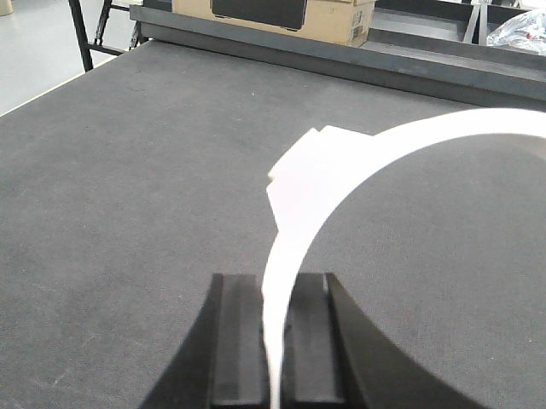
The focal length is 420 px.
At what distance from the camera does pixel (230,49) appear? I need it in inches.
42.4
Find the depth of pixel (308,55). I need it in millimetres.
1001
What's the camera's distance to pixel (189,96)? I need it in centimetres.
90.2
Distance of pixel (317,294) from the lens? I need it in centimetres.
10.2
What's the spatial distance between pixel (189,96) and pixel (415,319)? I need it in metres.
0.641
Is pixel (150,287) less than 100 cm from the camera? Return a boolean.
True
